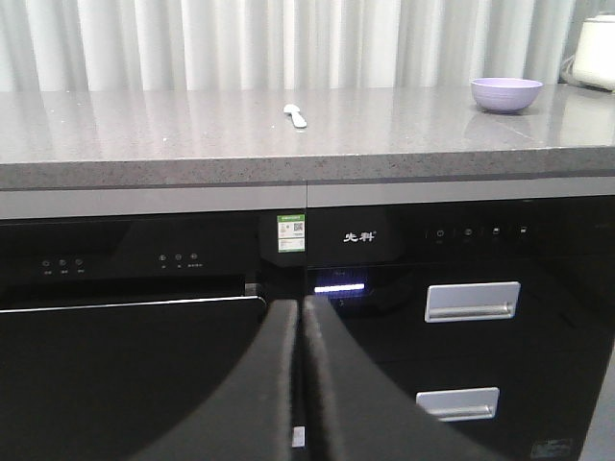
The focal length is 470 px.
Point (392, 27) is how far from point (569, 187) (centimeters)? 67.0 centimetres.
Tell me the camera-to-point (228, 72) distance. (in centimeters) 129.0 centimetres.
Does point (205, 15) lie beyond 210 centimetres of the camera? No.
